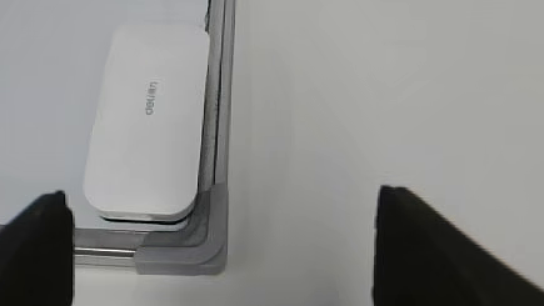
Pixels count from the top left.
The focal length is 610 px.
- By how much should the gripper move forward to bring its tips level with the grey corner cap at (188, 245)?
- 0.159 m.
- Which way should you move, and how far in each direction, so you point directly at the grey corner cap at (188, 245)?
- Left: 0.015 m / down: 0.126 m.
